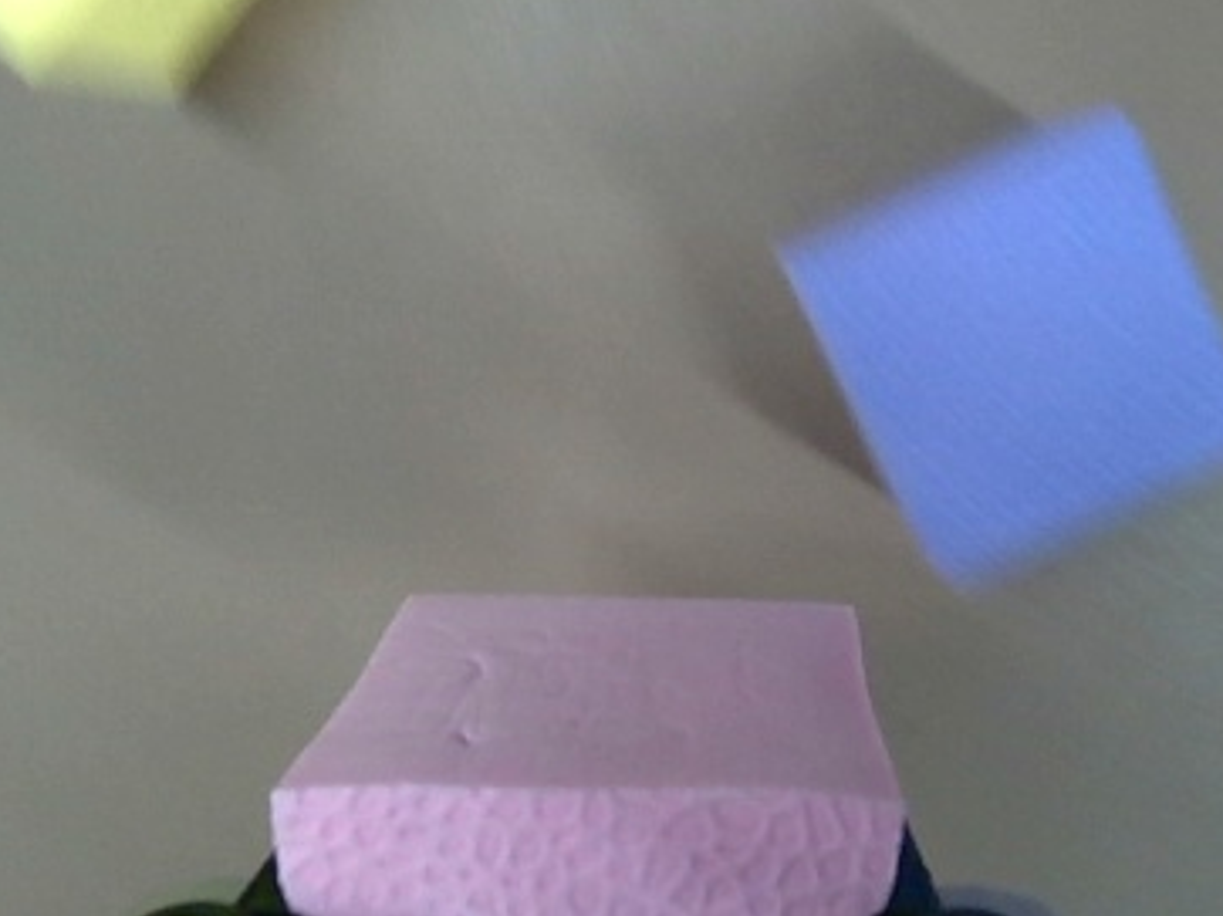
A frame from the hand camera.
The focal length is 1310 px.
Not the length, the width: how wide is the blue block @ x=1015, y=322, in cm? 6.0
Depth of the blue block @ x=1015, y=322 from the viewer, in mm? 215
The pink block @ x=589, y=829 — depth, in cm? 13.7
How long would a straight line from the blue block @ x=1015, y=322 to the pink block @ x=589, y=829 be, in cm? 11.5
